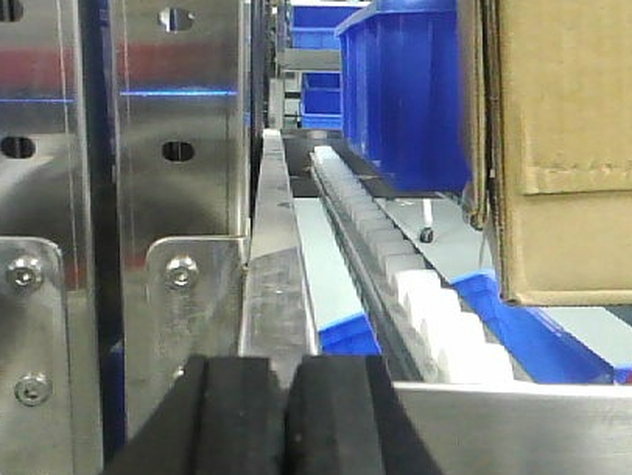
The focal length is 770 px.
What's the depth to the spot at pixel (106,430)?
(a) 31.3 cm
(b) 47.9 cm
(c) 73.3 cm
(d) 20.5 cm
(a) 31.3 cm
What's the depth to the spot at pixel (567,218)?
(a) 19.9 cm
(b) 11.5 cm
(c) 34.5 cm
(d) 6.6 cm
(c) 34.5 cm
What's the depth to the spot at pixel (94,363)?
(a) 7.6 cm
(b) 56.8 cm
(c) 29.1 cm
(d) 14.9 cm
(c) 29.1 cm
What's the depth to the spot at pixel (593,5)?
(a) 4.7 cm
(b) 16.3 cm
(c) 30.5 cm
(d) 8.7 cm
(c) 30.5 cm
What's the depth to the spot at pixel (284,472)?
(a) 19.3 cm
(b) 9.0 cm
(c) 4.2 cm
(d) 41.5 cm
(b) 9.0 cm
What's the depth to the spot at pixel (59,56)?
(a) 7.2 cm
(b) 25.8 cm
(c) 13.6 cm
(b) 25.8 cm
